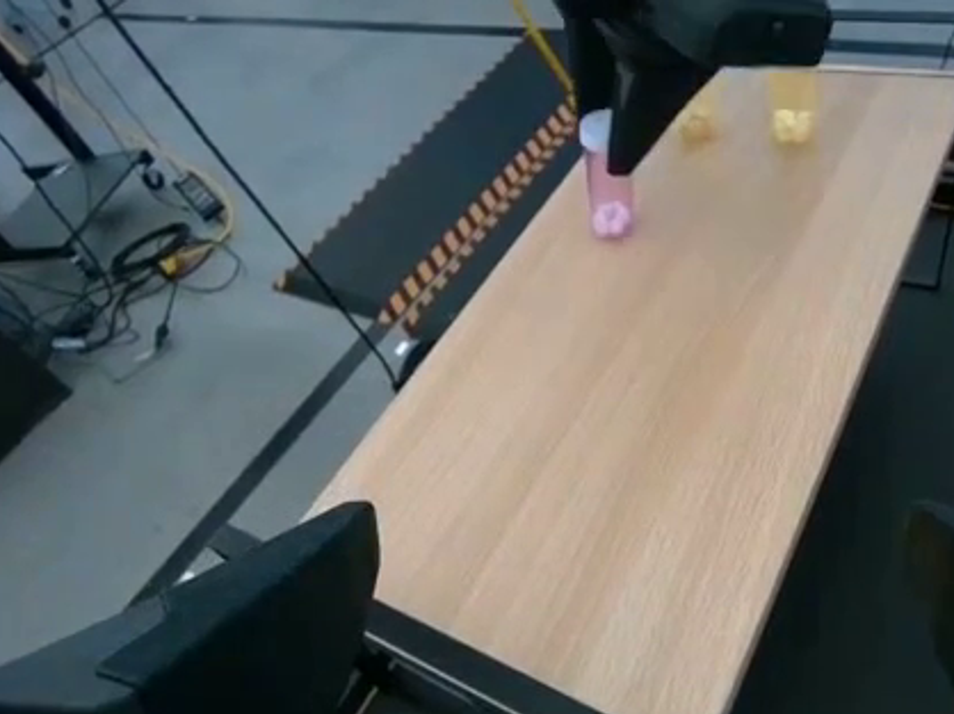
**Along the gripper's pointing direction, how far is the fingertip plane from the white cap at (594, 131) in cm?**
27.4

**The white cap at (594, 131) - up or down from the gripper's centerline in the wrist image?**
up

